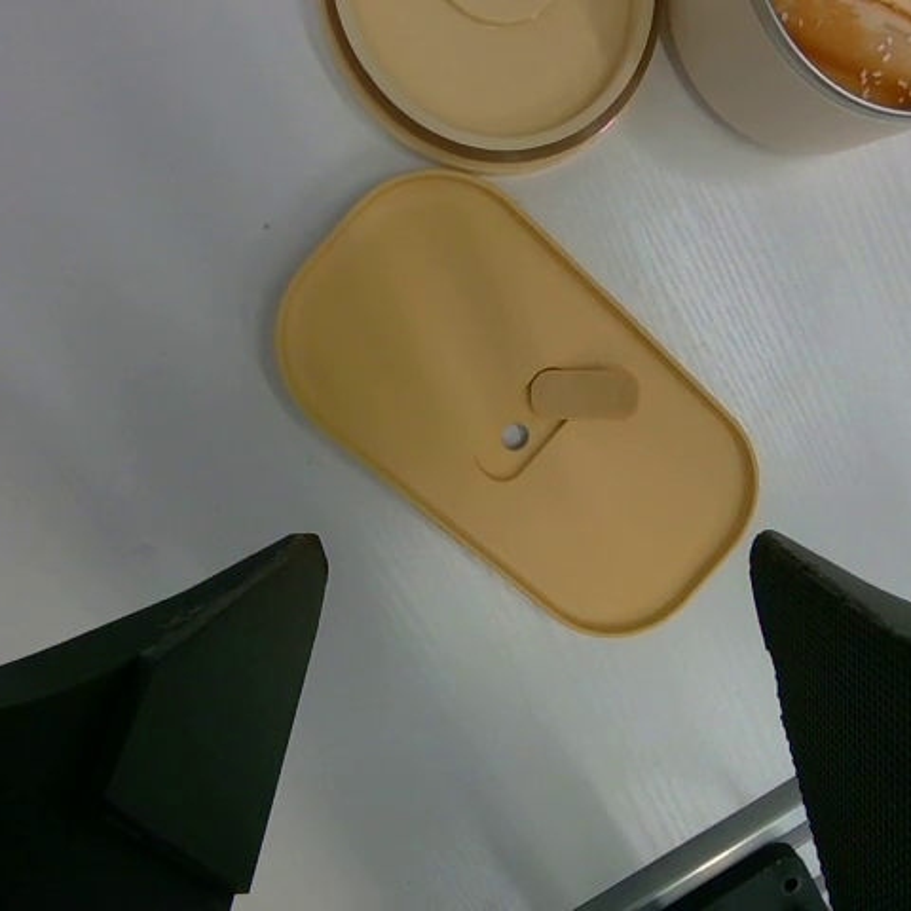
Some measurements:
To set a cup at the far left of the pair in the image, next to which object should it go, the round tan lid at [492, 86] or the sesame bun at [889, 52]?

the round tan lid

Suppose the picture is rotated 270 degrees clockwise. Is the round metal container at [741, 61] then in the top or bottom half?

top

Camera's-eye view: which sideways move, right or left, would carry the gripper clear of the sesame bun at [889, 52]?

left

